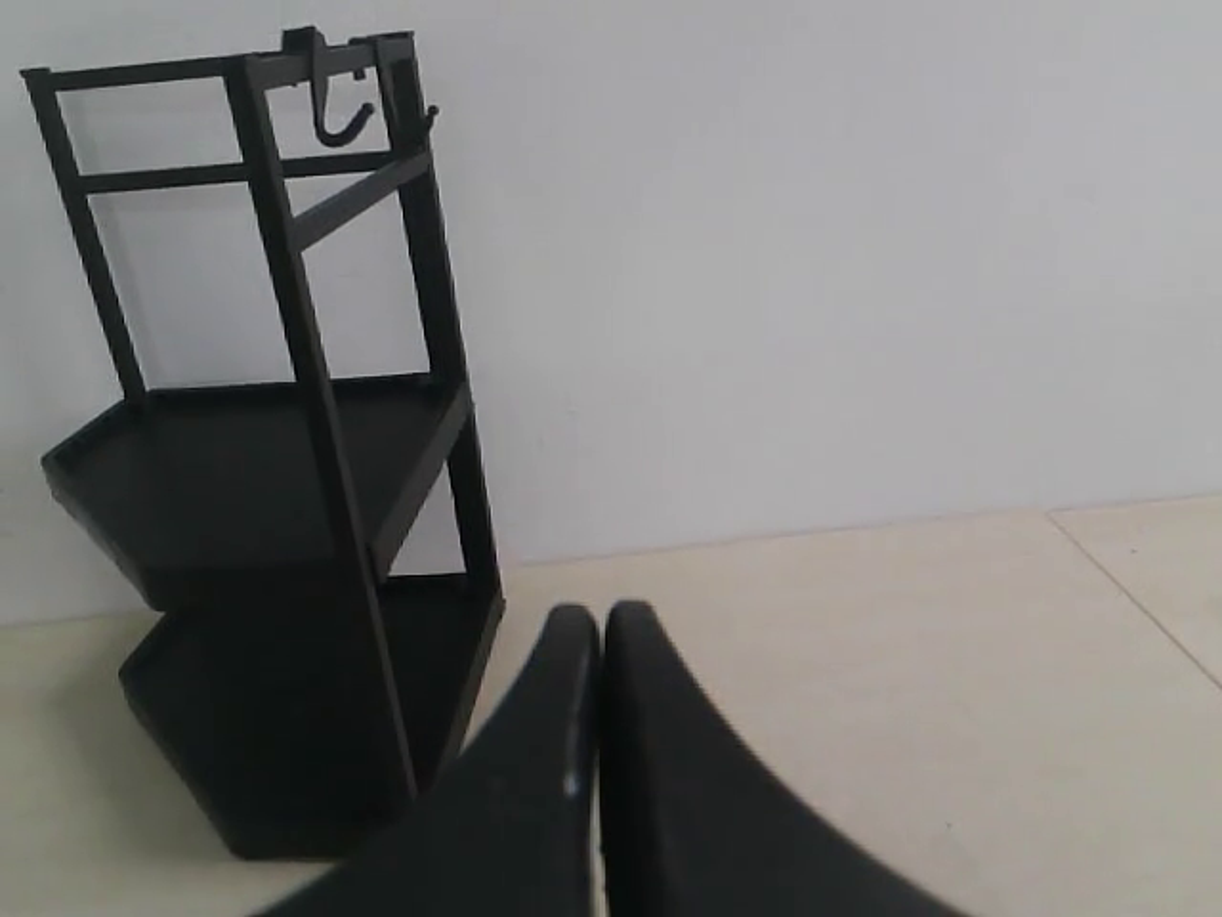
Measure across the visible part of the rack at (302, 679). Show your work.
True size ≈ 44.6 cm
Edges: (209, 59), (317, 856)
Apparent size = sqrt((317 - 209)^2 + (856 - 59)^2) = 804 px
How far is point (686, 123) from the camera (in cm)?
59.8
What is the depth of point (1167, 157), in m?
0.62
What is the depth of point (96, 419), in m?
0.60
